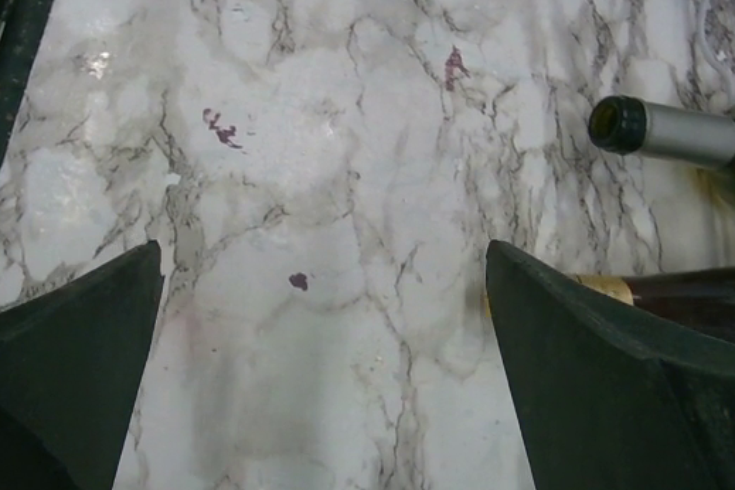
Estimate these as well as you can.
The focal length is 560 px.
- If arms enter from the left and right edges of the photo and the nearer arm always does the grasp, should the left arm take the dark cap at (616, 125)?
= no
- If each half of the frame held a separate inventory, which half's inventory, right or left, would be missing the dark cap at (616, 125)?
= left
